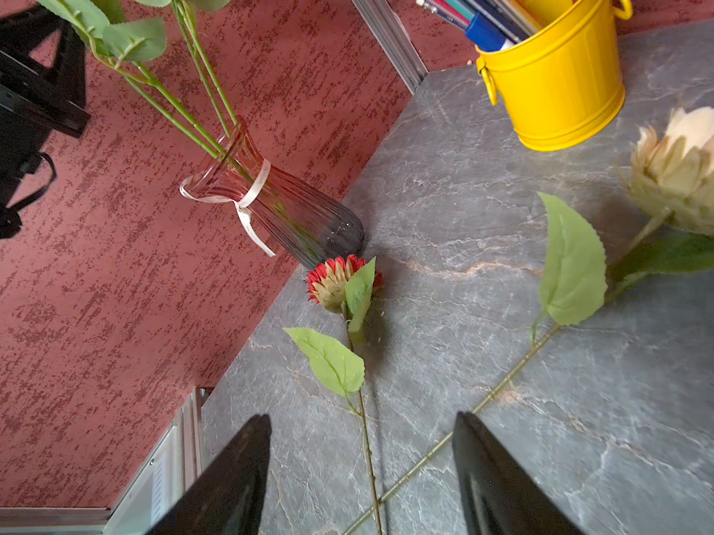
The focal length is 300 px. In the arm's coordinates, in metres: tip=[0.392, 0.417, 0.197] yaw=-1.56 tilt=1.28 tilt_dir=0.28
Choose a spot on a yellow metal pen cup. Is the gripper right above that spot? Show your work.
Yellow metal pen cup: pixel (554, 76)
Going straight down, the gripper lands at: (537, 492)
Gap right in the image ≈ 0.128 m
Gap up in the image ≈ 0.246 m
Image right, in the arm's axes = (cos(yaw), sin(yaw)) = (cos(-1.56), sin(-1.56)) = (0.011, -1.000)
Image up, in the arm's axes = (-sin(yaw), cos(yaw)) = (1.000, 0.011)
Move = gap right × image right + gap up × image up = 0.128 × (0.011, -1.000) + 0.246 × (1.000, 0.011) = (0.247, -0.125) m
New position = tip + move = (0.392, 0.417) + (0.247, -0.125) = (0.639, 0.292) m
Distance to move = √(0.247² + (-0.125)²) = 0.277 m
Lined up (within 0.02 m)? 0.277 ≥ 0.02, so no
